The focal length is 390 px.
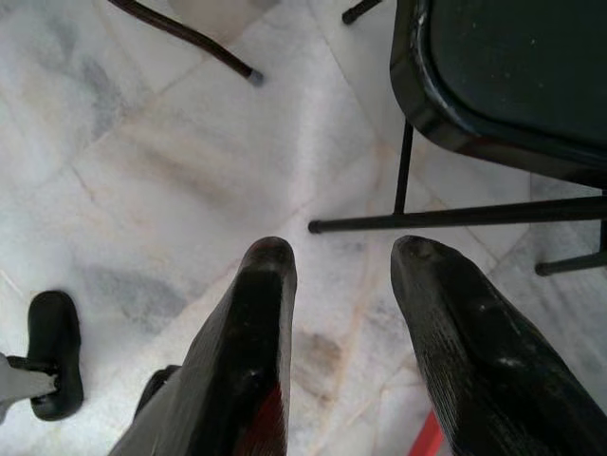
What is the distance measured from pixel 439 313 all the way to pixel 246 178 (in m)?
0.629

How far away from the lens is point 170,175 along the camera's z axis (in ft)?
2.184

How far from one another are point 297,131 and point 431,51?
442 millimetres

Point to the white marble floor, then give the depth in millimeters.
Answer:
(170, 171), 666 millimeters

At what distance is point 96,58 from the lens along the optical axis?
0.681 m

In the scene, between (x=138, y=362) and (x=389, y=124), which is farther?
(x=389, y=124)

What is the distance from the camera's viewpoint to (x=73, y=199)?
64.6cm

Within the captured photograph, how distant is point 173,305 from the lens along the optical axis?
63.9 cm

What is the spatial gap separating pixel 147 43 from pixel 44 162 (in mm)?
280

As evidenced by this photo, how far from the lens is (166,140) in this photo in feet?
2.207

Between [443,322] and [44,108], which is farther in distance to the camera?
[44,108]

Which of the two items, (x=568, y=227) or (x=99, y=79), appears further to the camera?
(x=568, y=227)

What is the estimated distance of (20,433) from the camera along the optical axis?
1.966ft

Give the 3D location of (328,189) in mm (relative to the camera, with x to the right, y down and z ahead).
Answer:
(48, -66, 691)

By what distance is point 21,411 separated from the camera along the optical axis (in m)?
0.603

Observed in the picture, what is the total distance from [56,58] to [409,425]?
89.6 cm

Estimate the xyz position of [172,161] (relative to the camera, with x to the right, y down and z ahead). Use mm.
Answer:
(-228, -115, 669)

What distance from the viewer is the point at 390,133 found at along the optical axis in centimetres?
71.6
